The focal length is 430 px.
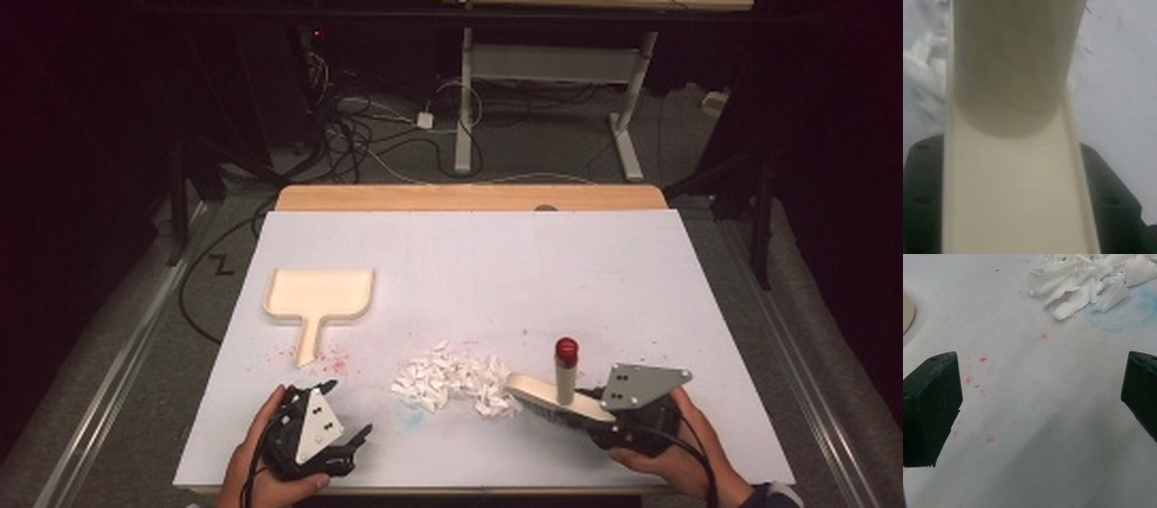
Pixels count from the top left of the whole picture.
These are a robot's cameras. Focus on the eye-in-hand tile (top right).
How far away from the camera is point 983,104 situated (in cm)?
9.4

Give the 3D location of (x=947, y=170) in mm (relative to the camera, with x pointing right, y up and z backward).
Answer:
(-17, -9, -85)

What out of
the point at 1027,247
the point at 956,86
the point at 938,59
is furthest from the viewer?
the point at 938,59

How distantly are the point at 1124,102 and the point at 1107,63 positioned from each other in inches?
0.98

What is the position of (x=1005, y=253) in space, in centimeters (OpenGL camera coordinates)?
(-0.4, -2.2, -7.4)

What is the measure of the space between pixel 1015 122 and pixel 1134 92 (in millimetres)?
145

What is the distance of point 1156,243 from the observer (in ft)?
0.241

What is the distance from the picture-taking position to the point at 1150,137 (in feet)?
0.702

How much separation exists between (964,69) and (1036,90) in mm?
16

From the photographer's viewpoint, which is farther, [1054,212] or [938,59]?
[938,59]

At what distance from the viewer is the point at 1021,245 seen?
7.6 centimetres

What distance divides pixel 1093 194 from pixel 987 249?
0.026 metres

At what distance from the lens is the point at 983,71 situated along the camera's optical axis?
0.090m

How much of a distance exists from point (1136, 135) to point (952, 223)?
15.1 centimetres

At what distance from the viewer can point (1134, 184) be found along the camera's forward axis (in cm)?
19.8

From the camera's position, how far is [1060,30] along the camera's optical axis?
0.280ft

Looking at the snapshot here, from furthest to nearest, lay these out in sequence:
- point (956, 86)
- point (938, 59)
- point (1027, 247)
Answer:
point (938, 59)
point (956, 86)
point (1027, 247)

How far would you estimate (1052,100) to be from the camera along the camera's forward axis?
0.098 m

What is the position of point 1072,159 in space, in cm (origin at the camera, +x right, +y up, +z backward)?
(0.8, -0.7, -9.1)

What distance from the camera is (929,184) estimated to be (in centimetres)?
8.6

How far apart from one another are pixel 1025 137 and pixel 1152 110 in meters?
0.144

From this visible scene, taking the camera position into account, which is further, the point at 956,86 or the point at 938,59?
the point at 938,59
